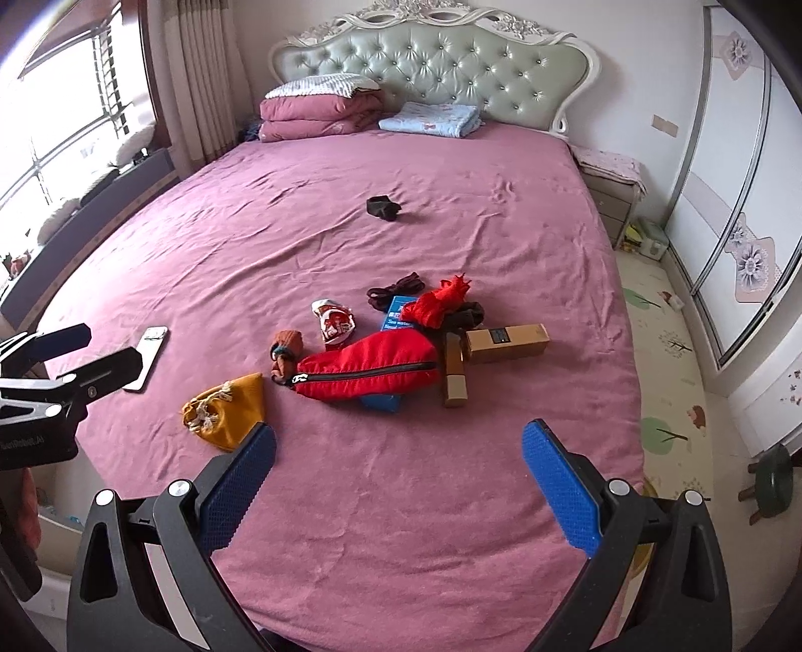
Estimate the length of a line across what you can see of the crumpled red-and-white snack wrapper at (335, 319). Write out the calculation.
Actual size ≈ 5.5 cm
Endpoints: (319, 326), (352, 314)
Size in pixels = √((352 - 319)² + (326 - 314)²) = 35 px
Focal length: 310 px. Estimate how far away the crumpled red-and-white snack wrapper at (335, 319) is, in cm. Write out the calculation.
Depth = focal length · actual size / size in pixels = 310 · 5.5 / 35 = 48.7 cm
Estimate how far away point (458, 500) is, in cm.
31.5
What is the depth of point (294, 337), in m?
0.438
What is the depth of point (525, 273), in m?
0.564
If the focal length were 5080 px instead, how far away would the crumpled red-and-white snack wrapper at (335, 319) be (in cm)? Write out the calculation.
Depth = focal length · actual size / size in pixels = 5080 · 5.5 / 35 = 798.3 cm
